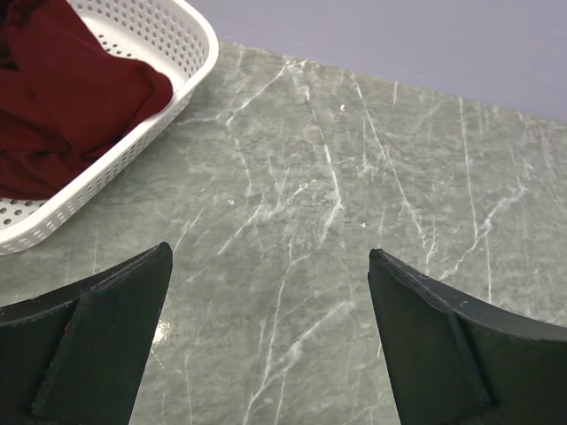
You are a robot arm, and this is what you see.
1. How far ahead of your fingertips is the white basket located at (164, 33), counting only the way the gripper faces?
Still 36.6 cm.
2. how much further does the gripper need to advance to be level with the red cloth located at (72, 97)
Something like 18.9 cm.
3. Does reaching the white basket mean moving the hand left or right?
Left for the white basket.
